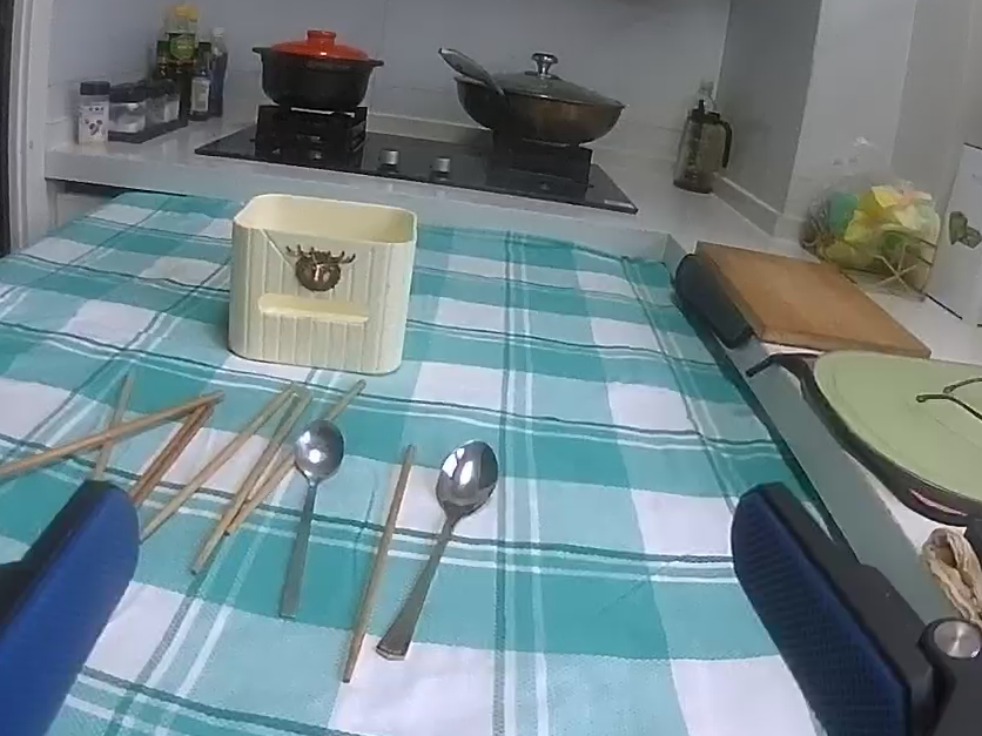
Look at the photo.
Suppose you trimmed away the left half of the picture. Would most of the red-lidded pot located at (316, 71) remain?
no

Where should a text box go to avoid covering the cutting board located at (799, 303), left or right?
left

